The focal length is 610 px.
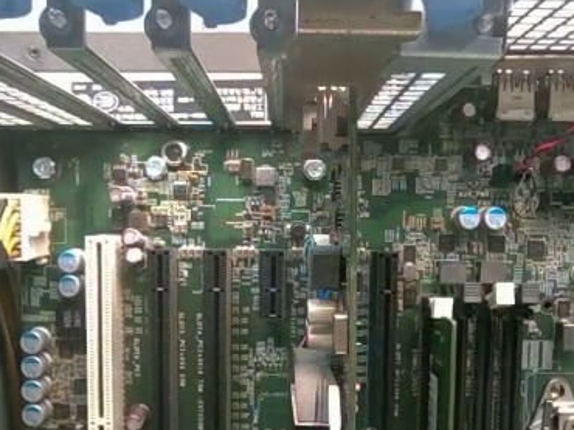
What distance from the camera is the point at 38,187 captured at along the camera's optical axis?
0.228m

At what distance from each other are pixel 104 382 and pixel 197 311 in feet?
0.137

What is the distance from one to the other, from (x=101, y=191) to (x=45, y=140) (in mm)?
28

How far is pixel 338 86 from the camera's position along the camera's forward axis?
14.7cm

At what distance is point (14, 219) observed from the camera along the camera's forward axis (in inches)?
8.03

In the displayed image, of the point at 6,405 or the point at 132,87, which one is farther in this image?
the point at 6,405

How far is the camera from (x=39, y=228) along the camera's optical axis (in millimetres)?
217

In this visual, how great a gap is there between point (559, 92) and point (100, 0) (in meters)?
0.162

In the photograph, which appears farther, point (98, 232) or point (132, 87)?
point (98, 232)

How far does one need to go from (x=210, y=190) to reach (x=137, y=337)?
62 millimetres

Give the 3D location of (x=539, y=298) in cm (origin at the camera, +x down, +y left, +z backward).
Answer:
(2.9, -8.7, -20.8)

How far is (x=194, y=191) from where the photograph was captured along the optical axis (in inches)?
9.00

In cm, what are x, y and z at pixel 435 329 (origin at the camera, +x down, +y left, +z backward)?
(4.0, -5.2, -21.0)

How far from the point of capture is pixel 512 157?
0.744 ft

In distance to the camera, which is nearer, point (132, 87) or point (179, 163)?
point (132, 87)

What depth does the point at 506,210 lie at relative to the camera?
0.745 ft

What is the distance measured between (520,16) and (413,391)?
0.445ft

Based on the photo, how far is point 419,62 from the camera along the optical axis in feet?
0.411

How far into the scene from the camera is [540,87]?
0.704 feet

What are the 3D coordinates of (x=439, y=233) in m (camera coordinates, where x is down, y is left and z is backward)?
(0.007, -0.057, -0.227)

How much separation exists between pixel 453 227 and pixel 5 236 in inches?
6.16
